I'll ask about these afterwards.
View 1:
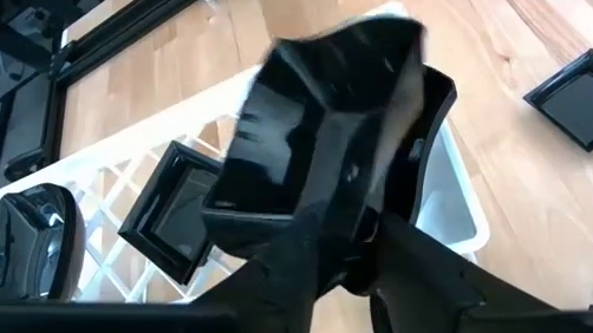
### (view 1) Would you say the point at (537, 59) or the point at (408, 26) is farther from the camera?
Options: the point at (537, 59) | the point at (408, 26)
the point at (537, 59)

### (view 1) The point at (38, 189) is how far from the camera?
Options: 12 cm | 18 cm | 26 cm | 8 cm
26 cm

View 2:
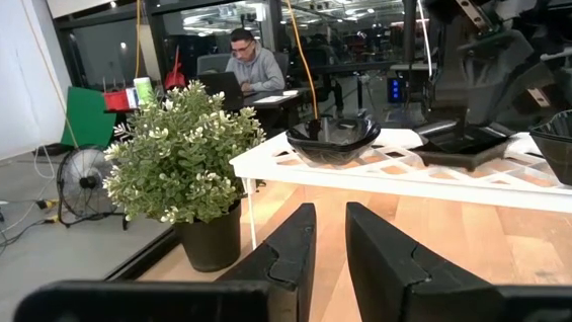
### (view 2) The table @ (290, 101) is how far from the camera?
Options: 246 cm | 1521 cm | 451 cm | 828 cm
246 cm

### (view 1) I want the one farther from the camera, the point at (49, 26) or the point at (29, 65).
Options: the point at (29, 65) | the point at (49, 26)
the point at (49, 26)

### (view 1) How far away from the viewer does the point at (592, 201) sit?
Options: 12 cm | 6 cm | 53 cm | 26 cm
26 cm

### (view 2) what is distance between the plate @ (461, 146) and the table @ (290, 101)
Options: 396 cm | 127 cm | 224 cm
224 cm

